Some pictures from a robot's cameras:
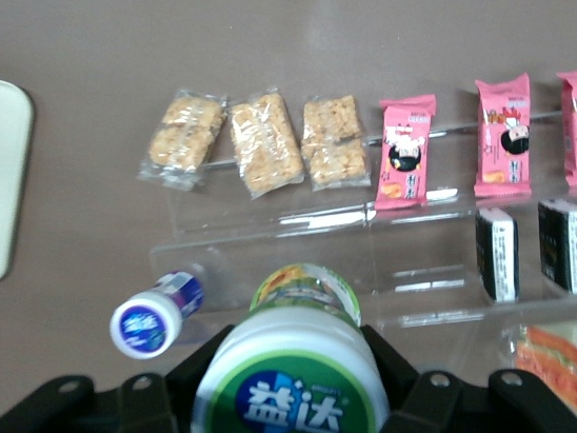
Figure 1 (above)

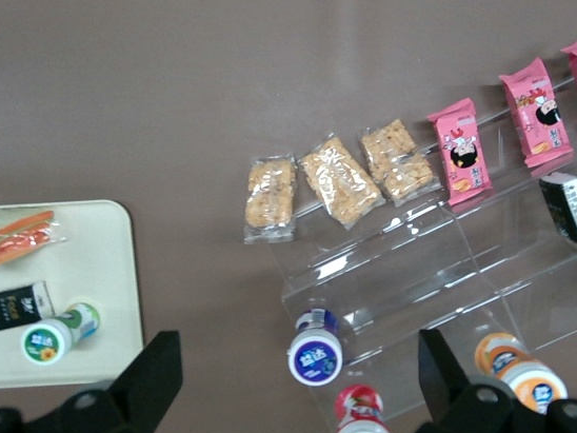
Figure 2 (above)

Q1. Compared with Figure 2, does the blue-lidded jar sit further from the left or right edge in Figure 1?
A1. right

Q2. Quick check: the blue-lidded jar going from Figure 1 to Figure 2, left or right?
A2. right

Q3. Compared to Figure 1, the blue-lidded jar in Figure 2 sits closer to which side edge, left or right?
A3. right

